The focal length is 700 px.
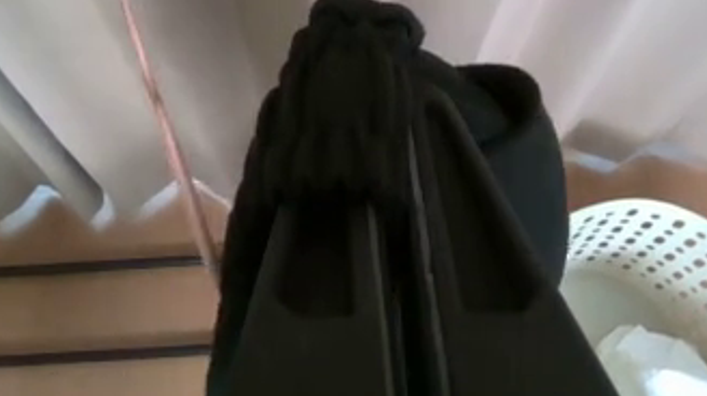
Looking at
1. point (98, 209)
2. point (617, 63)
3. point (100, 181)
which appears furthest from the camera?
point (98, 209)

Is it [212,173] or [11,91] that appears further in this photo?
[212,173]

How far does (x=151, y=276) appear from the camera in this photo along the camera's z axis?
1336 mm

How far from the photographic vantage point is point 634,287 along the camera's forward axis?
50.66 inches

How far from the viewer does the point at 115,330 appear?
130.0cm

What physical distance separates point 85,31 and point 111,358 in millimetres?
660

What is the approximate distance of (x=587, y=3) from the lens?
2.852 ft

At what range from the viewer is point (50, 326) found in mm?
1297

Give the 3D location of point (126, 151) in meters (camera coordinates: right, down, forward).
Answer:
(-0.376, -0.077, 1.143)

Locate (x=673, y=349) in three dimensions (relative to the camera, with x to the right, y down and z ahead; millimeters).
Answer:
(519, 244, 1182)

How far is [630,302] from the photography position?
1290 millimetres

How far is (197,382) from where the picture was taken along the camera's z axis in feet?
4.175

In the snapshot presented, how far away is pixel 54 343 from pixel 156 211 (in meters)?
0.300

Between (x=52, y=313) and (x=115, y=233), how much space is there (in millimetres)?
183

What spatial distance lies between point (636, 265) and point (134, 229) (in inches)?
36.63

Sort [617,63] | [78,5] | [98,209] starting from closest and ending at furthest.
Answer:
[78,5] < [617,63] < [98,209]

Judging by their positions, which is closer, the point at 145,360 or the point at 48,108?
the point at 48,108

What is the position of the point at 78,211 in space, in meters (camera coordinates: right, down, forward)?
(-0.516, 0.025, 1.303)

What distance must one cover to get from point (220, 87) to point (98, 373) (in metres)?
0.606

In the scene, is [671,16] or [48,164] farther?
[48,164]

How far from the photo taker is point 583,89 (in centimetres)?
104.4

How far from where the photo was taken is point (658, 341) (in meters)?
1.198

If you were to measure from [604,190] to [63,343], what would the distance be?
1.076 m
